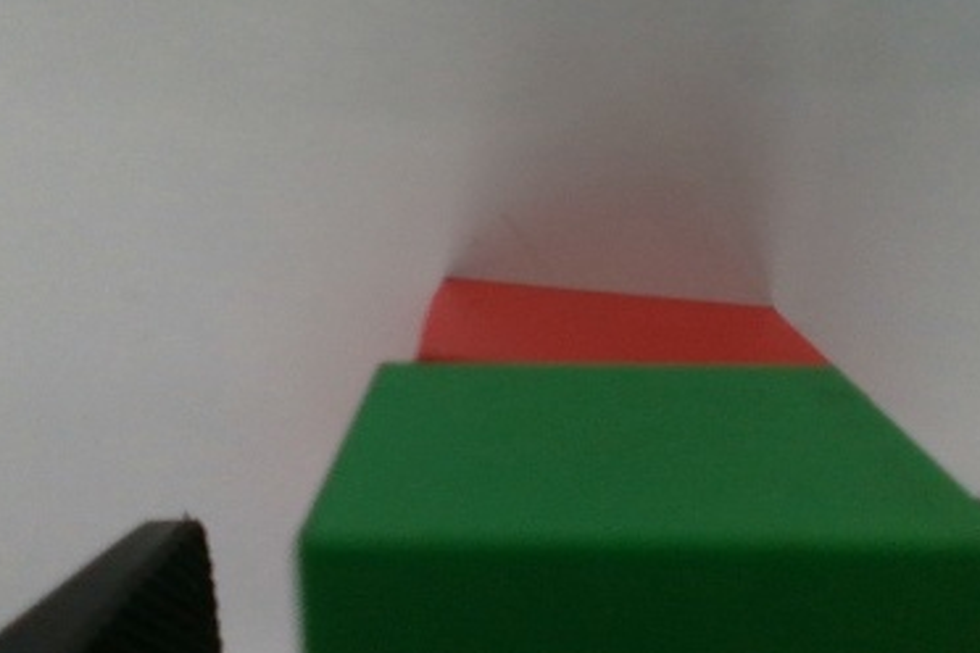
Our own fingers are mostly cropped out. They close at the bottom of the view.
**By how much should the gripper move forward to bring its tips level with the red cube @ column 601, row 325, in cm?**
5 cm

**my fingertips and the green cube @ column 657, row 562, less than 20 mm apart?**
No

